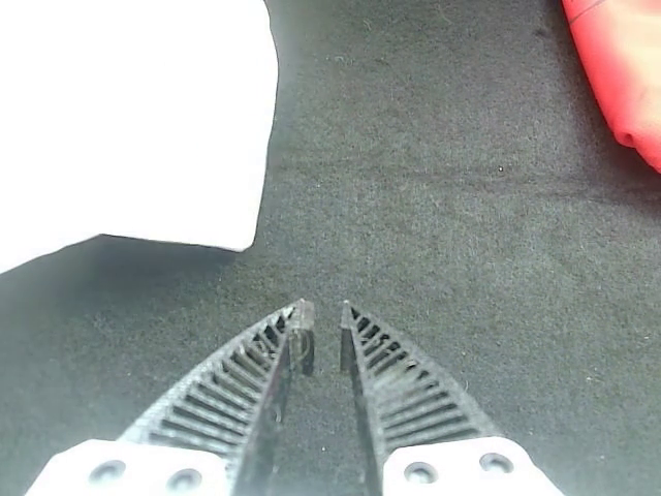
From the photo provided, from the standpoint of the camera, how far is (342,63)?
224mm

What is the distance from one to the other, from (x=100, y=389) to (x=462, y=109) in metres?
0.19

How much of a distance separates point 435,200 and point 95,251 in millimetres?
137

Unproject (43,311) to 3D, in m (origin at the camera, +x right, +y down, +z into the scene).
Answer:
(-0.103, 0.026, 0.173)

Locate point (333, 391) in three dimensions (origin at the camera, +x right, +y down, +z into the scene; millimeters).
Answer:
(3, 52, 164)

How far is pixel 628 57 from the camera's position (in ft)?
0.65

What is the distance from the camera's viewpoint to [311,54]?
0.742 ft

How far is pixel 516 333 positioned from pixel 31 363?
6.86 inches

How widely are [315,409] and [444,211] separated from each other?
0.305 ft

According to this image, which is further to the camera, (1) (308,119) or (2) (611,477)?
(1) (308,119)

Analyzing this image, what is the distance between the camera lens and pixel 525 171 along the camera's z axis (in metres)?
0.20

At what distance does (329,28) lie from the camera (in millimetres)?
233

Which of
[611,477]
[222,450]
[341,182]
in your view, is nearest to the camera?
[222,450]

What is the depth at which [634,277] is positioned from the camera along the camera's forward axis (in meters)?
0.18

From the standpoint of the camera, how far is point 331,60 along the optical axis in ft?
0.74

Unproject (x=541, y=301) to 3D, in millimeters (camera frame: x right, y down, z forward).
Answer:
(82, 23, 179)

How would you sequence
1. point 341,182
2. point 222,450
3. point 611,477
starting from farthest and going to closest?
point 341,182, point 611,477, point 222,450

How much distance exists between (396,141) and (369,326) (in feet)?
0.37

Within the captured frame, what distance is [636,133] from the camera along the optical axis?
0.19 m

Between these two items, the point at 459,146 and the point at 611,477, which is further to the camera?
the point at 459,146

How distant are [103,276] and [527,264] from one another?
0.536 ft

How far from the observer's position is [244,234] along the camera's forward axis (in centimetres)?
18.0
